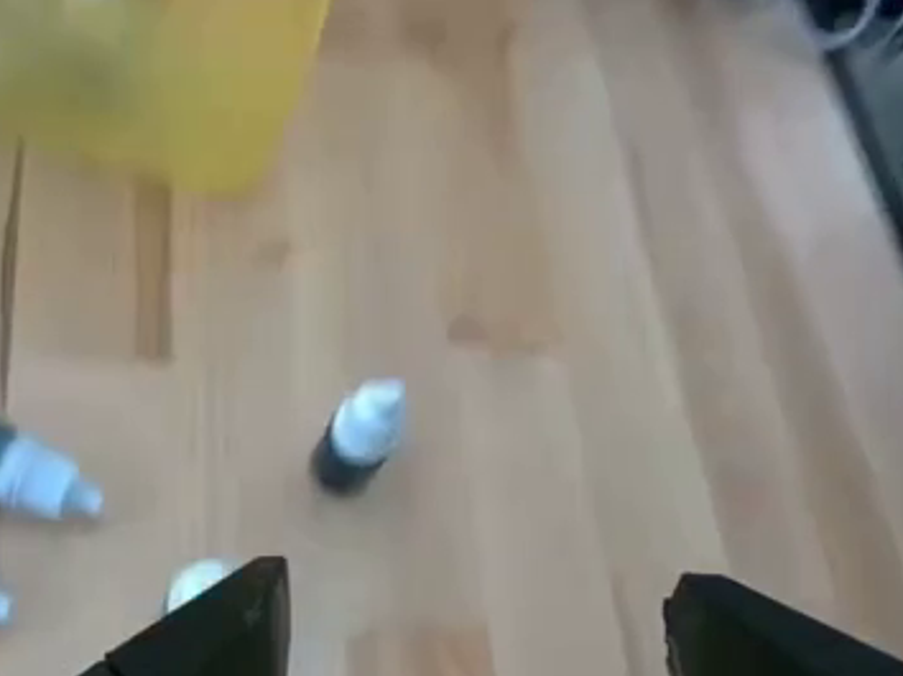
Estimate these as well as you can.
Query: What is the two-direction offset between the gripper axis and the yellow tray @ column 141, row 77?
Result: 83 mm left, 75 mm up
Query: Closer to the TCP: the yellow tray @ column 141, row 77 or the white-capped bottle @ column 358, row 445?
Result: white-capped bottle
